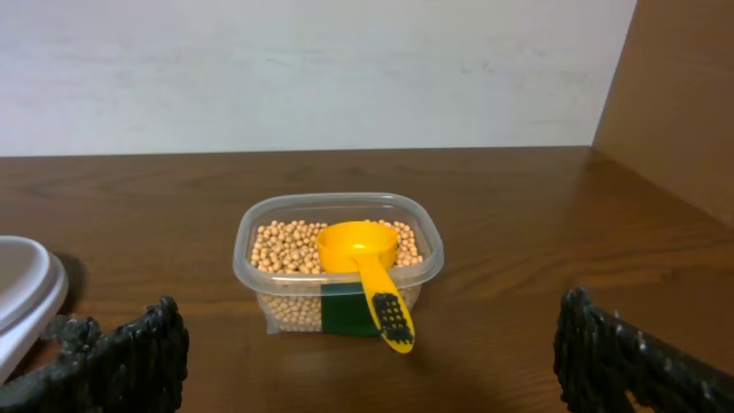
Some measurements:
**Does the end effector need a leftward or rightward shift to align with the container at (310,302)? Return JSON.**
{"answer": "left"}

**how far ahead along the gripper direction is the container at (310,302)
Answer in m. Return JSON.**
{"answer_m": 0.147}

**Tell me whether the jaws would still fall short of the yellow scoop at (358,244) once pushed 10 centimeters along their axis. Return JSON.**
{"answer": true}

